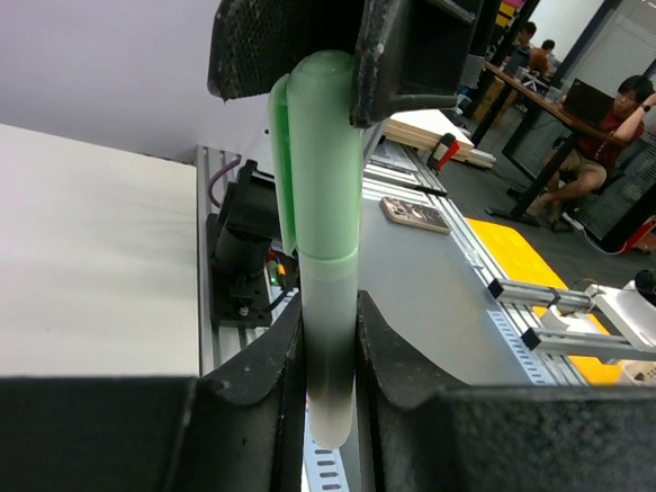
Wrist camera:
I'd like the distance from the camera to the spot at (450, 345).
62.9 cm, roughly.
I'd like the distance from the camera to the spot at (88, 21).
62.2 cm, roughly.
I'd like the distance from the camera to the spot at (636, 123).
305.2 cm, roughly.
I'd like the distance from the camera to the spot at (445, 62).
12.0 cm, roughly.
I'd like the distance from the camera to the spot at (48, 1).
59.5 cm, roughly.
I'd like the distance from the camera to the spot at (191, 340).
46.7 cm, roughly.
